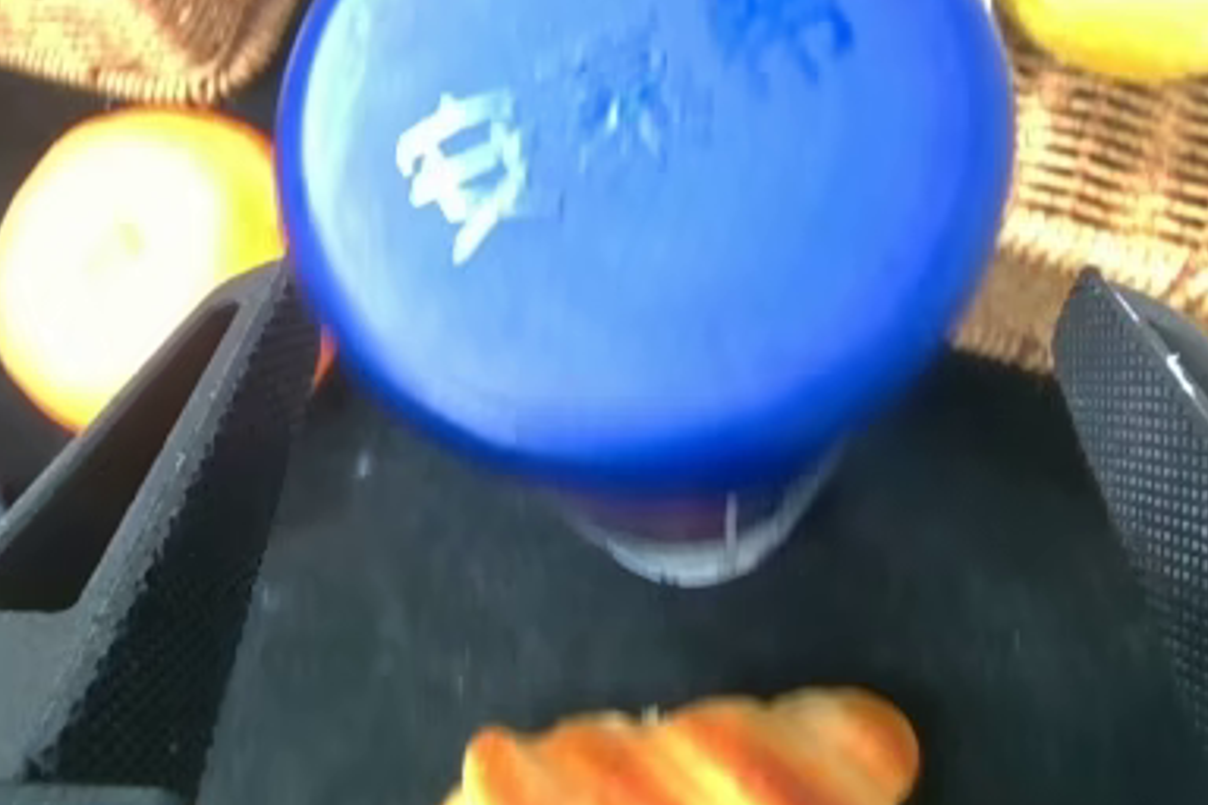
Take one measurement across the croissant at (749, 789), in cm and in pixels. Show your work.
Actual size ≈ 9.1 cm
Edge pixels: (454, 789), (913, 789)
Apparent size = 913 - 454 = 459 px
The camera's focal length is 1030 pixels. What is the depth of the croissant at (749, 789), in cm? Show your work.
Distance = focal length * actual size / apparent size = 1030 * 9.1 / 459 = 20.4 cm
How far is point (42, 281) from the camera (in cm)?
20.7
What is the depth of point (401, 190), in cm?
9.0
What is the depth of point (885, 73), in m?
0.09
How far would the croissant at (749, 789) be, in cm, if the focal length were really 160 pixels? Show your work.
Distance = focal length * actual size / apparent size = 160 * 9.1 / 459 = 3.2 cm
